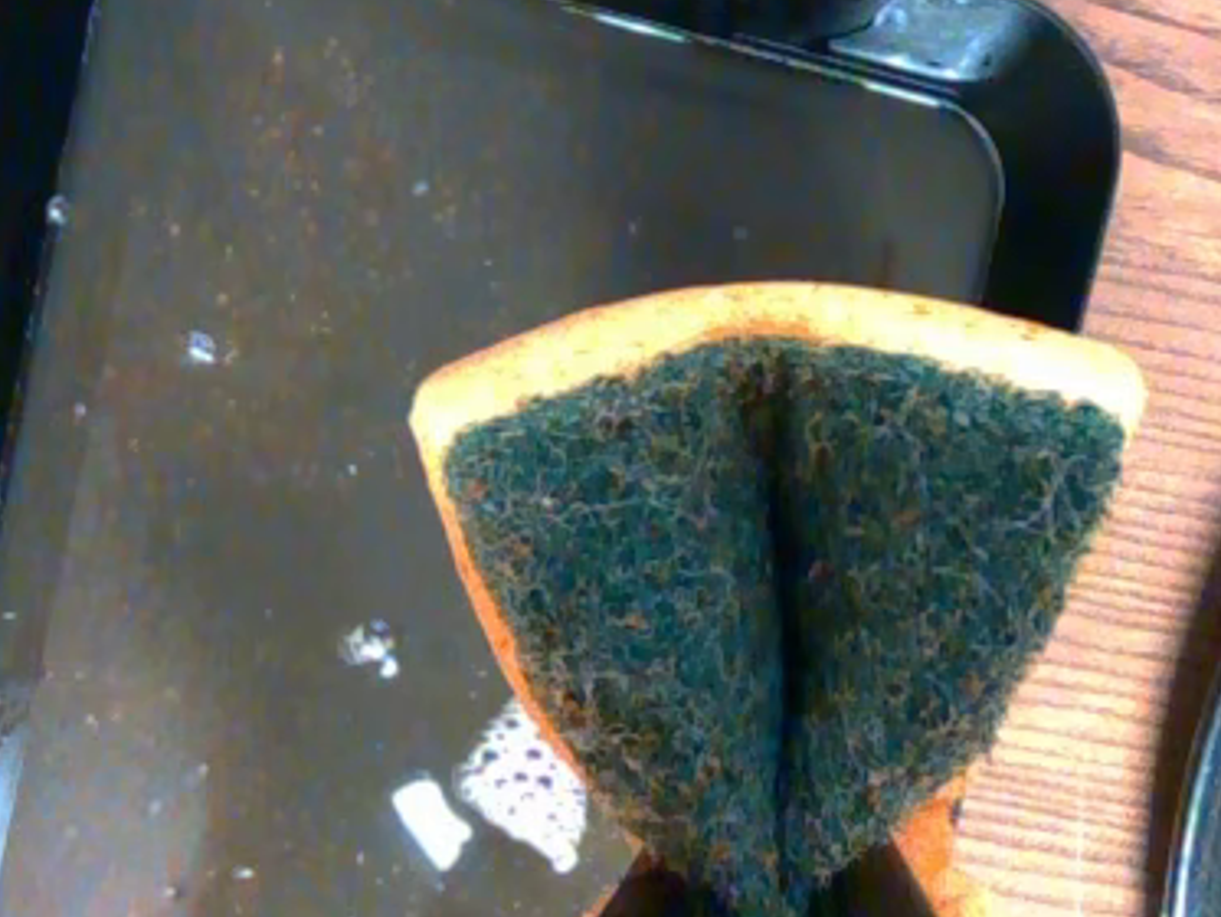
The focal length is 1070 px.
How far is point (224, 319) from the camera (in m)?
0.196
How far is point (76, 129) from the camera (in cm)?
19.0
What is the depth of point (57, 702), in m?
0.199
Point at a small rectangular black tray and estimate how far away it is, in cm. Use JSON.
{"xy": [869, 21], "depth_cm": 18.4}
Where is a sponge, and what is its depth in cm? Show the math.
Pixel: (774, 479)
Edges: (548, 727), (955, 306)
Apparent span = sqrt((955 - 548)^2 + (727 - 306)^2) = 586 px
True span ≈ 4.4 cm
Distance from the camera = focal length * true span / apparent span = 1070 * 4.4 / 586 = 8.0 cm
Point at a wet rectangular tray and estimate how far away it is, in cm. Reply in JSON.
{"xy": [463, 106], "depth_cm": 19.7}
